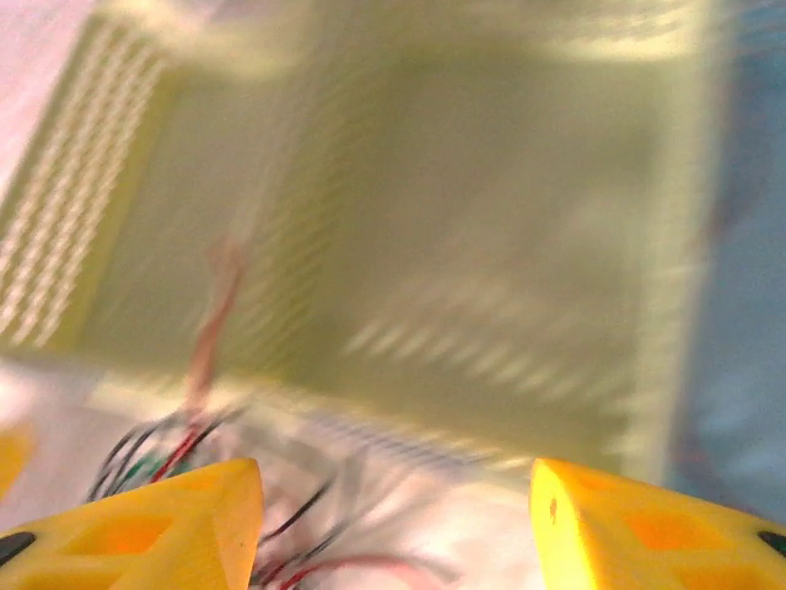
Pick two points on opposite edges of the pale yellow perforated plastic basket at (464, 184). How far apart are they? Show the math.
True span ≈ 44.7 cm
Edge pixels: (31, 145), (697, 242)
Span in the image = sqrt((697 - 31)^2 + (242 - 145)^2) = 673 px
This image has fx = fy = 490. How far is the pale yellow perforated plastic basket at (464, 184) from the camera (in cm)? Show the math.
Distance from the camera = focal length * true span / span in the image = 490 * 44.7 / 673 = 32.5 cm
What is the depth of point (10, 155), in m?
0.48
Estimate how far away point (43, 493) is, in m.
0.35
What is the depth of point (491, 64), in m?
0.34
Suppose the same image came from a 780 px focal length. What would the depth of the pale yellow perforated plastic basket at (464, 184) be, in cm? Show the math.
Distance from the camera = focal length * true span / span in the image = 780 * 44.7 / 673 = 51.8 cm
